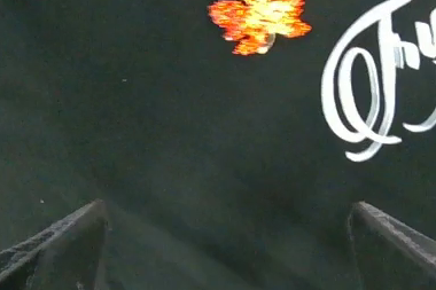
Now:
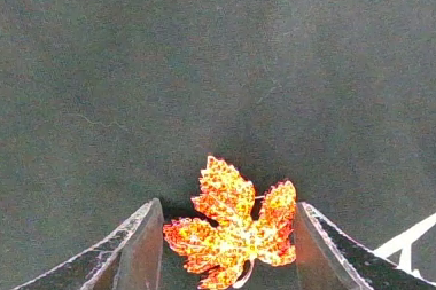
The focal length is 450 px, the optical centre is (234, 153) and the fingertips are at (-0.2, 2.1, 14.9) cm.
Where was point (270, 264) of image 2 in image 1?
[286, 35]
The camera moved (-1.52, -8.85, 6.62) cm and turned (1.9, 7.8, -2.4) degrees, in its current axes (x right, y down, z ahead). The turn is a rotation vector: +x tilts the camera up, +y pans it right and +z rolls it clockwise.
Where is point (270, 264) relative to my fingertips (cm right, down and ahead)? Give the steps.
Match in image 1: (286, 35)
Lens distortion: small
Without the rotation = (286, 35) rotated by (-1.9, -7.8, 2.4) degrees = (229, 53)
Parallax in y = 53 - 264 = -211 px
Pixels from centre = 53 - 153 = -100 px
Depth = (focal length · move down - pixels from centre · move ahead) / parallax = (450 · (-8.85) - (-100) · 6.62) / (-211) = (-3982.5 - (-662)) / (-211) = -3320.5 / (-211) = 15.7 cm
Right of the camera = (x - centre x) · depth / focal length = (270 - 234) · 15.7 / 450 = 1.3 cm
Down from the camera = (y - centre y) · depth / focal length = (264 - 153) · 15.7 / 450 = 3.9 cm
Offset = (right, down, depth) - fingertips = (1.3, 3.9, 15.7) - (-0.2, 2.1, 14.9) = (1.5, 1.8, 0.8) cm
Would the fingertips close on that exact spot? maybe
